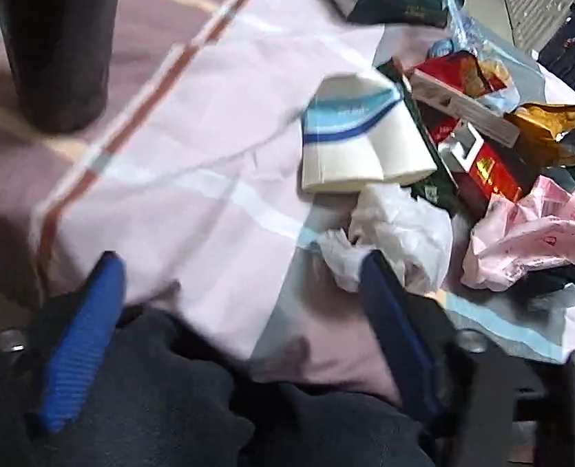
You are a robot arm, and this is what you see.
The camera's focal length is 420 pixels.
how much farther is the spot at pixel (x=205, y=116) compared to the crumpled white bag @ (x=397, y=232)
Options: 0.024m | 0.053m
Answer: 0.053m
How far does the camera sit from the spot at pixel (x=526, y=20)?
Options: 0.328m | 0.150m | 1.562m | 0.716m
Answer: 1.562m
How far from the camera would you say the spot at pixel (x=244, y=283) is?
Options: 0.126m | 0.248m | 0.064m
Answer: 0.248m
